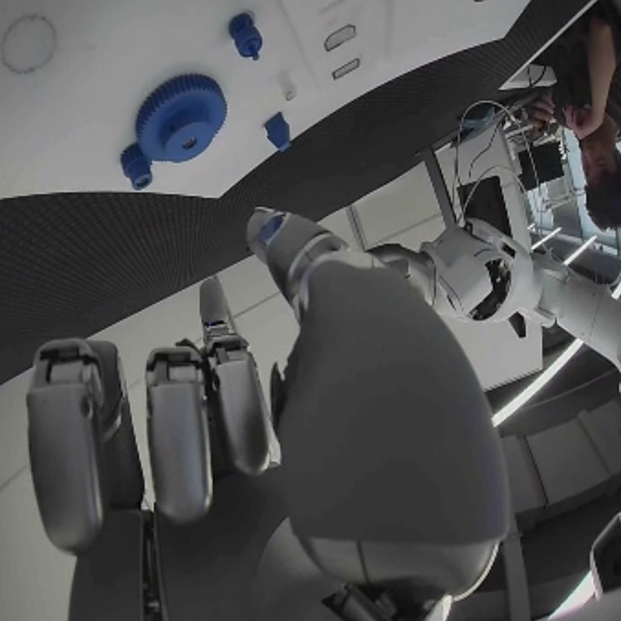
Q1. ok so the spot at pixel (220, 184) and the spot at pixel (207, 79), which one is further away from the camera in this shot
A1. the spot at pixel (220, 184)

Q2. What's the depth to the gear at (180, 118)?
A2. about 4.9 inches

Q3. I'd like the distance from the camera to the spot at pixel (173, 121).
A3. about 4.9 inches

